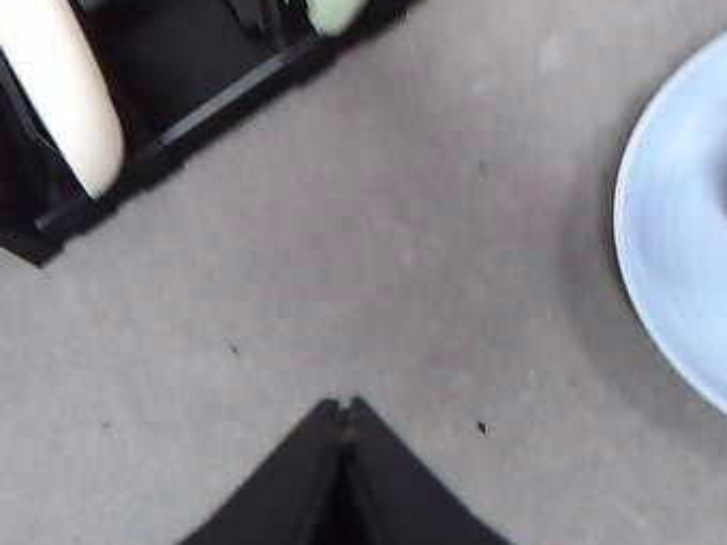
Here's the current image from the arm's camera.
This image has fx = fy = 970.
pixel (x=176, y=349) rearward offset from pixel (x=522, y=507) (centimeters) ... 6.9
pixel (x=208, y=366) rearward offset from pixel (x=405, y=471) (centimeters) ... 35.6
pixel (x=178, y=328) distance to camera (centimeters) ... 47.4
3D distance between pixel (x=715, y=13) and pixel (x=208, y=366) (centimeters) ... 28.7
